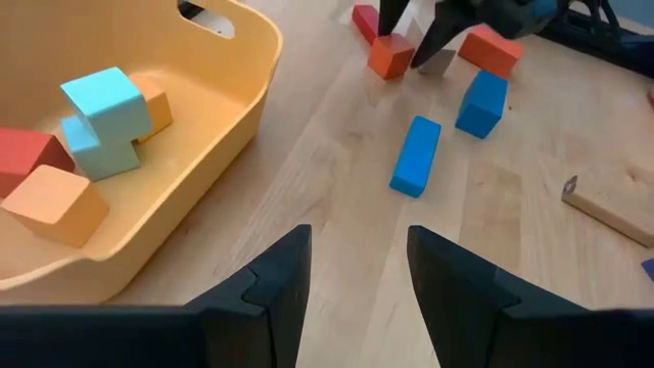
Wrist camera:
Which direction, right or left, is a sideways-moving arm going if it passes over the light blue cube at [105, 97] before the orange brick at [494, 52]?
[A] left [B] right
[B] right
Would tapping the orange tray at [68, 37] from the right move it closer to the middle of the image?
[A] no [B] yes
[A] no
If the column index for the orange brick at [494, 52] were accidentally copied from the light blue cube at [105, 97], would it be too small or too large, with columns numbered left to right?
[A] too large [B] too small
[B] too small
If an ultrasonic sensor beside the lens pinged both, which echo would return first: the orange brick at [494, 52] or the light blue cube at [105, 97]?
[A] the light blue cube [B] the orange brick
[A] the light blue cube
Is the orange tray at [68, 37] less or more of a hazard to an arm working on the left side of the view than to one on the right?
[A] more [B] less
[A] more
